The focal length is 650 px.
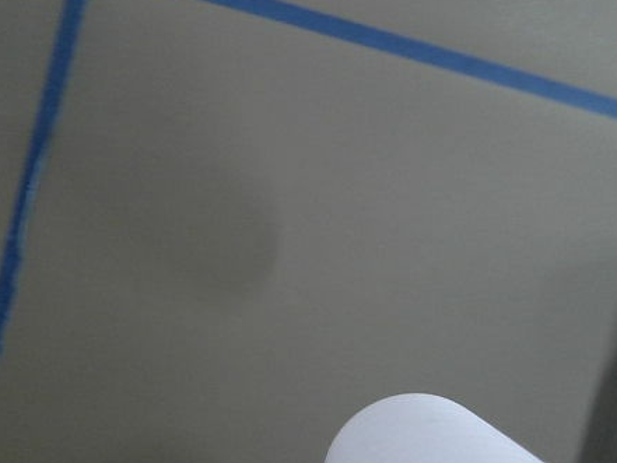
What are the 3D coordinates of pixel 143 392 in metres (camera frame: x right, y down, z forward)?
(-0.083, 0.081, 0.322)

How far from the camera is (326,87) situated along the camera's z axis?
1.089ft

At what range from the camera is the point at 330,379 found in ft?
1.10

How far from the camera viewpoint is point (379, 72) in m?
0.34

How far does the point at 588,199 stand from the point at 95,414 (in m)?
0.28

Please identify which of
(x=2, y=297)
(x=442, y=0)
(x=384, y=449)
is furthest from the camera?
(x=442, y=0)

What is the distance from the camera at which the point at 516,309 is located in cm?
35.1

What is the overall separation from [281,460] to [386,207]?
142mm

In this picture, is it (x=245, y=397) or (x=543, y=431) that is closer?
(x=245, y=397)

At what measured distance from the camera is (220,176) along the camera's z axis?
1.066ft

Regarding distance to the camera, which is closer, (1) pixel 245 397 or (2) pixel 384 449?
(2) pixel 384 449

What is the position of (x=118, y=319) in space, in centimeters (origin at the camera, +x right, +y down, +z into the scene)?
(-9.4, 4.4, 31.9)

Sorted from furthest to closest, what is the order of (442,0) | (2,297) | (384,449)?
(442,0)
(2,297)
(384,449)

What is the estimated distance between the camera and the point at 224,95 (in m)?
0.32

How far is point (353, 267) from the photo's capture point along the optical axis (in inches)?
13.25

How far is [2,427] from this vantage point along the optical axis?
1.020 feet

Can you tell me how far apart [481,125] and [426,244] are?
0.07m

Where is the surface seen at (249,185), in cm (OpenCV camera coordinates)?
(-3.0, -2.3, 32.7)

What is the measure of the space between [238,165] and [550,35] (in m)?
0.18

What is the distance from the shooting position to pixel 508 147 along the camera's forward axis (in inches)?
13.68

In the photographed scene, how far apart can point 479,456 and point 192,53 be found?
0.23m

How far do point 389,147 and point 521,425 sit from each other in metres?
0.17

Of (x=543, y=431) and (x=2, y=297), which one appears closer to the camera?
(x=2, y=297)
